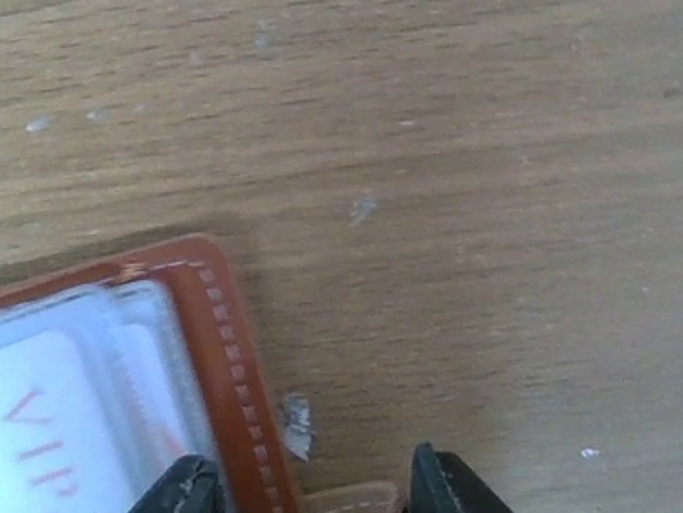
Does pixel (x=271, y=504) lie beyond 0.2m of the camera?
no
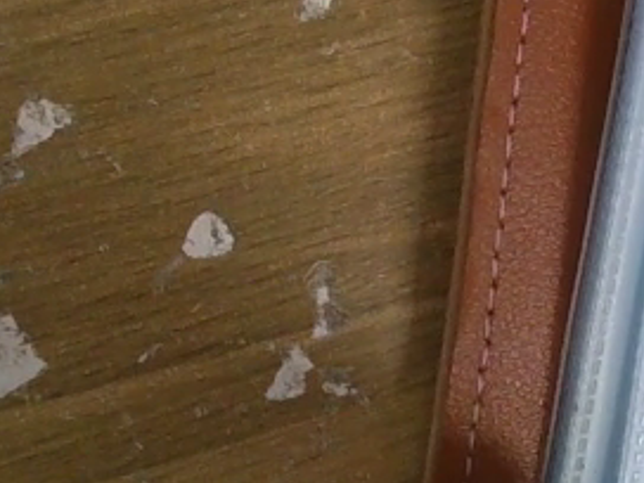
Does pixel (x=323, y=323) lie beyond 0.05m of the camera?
yes
